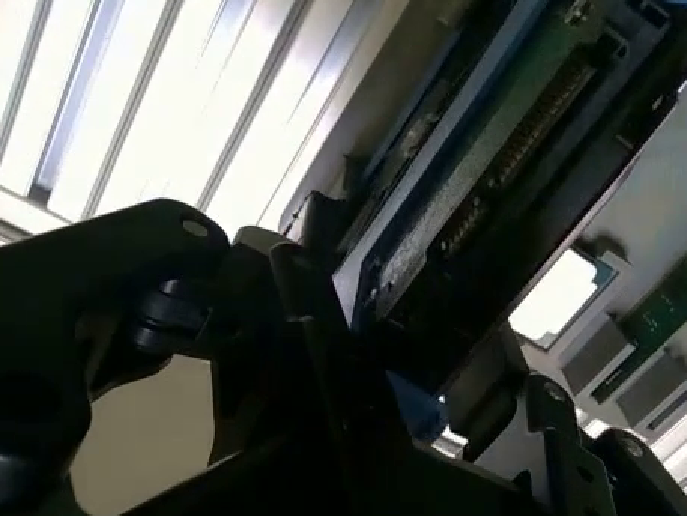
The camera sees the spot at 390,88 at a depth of 9 in.
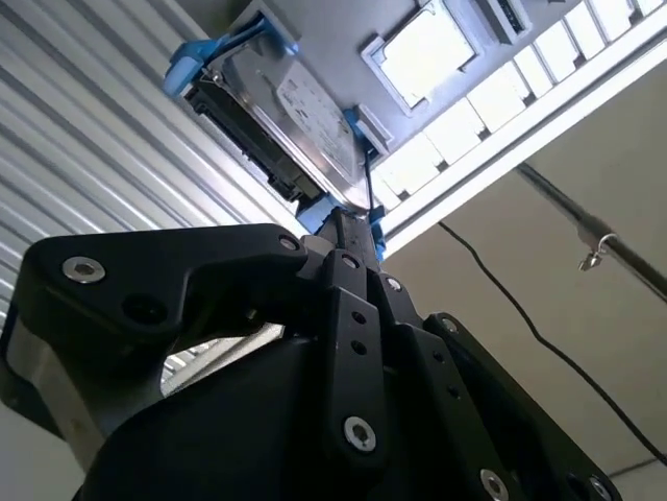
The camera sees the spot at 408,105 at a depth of 12 in.
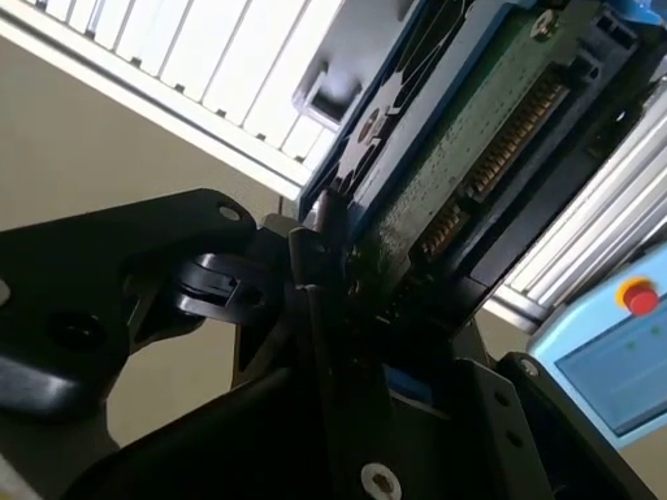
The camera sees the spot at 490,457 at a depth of 3 in.
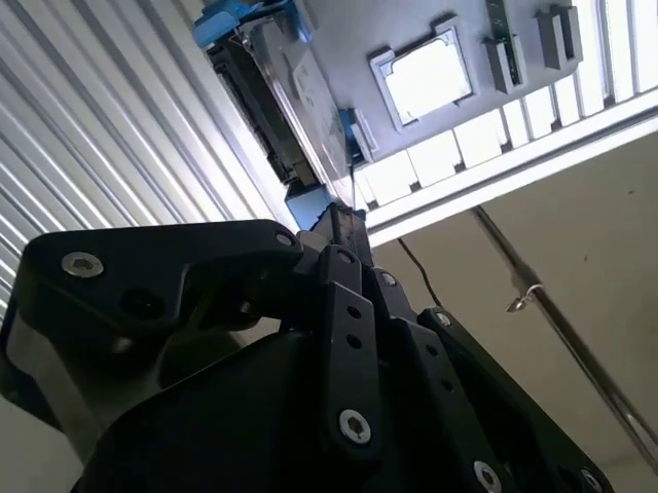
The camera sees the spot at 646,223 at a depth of 48 in.
